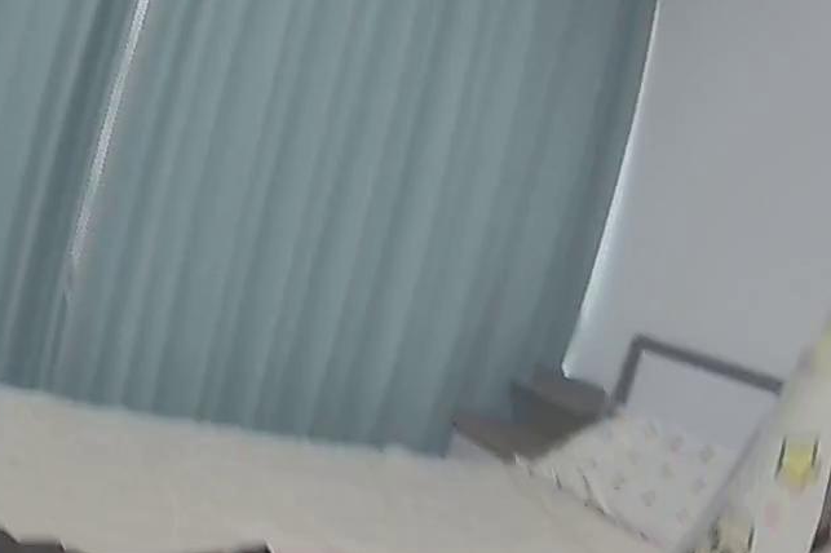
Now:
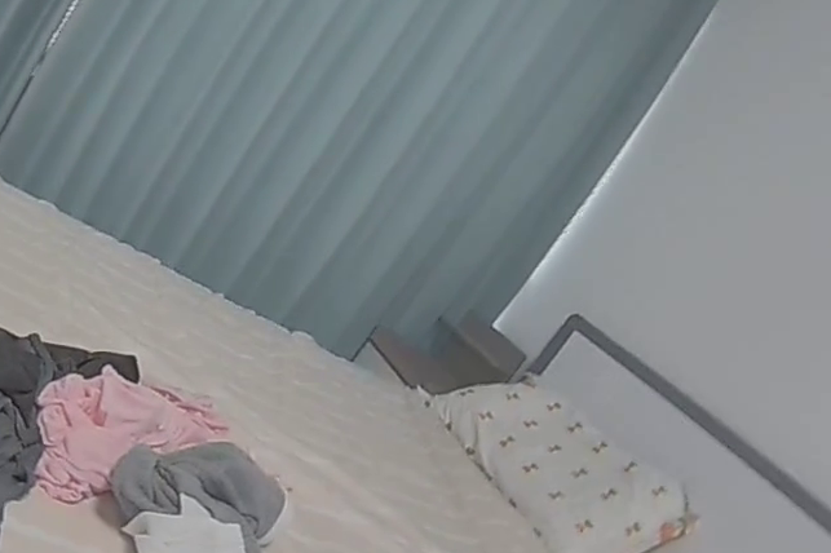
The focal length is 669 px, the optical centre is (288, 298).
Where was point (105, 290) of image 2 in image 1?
[205, 479]
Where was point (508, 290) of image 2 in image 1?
[565, 333]
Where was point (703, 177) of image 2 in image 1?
[708, 164]
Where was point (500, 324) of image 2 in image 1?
[569, 369]
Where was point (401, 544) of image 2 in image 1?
out of view
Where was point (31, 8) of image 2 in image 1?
[46, 232]
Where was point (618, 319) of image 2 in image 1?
[677, 325]
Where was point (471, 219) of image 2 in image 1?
[508, 282]
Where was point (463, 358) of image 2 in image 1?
[546, 414]
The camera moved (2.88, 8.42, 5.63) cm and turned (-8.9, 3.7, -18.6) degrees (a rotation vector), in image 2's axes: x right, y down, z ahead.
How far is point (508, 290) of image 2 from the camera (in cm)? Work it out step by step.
Same point in image 1: (565, 333)
Lens distortion: too large to triangulate
Depth ≈ 220.0 cm
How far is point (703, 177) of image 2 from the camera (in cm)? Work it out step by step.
Same point in image 1: (708, 164)
Lens distortion: too large to triangulate
Depth ≈ 177.3 cm
